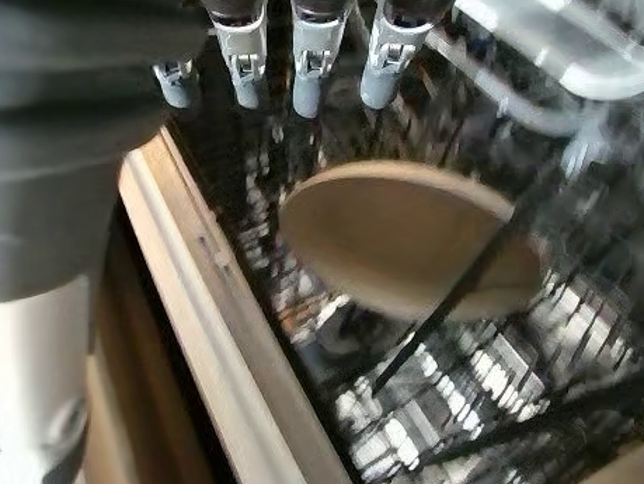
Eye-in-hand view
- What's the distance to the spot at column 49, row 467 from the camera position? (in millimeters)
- Around 92 mm
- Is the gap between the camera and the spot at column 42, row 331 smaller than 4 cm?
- Nope
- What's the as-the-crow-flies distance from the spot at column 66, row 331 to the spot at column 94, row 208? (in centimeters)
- Around 2.4 cm
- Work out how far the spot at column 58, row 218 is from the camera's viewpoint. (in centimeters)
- Around 5.6 cm
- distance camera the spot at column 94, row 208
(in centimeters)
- Around 6.0 cm
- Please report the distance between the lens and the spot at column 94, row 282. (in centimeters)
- Around 7.0 cm
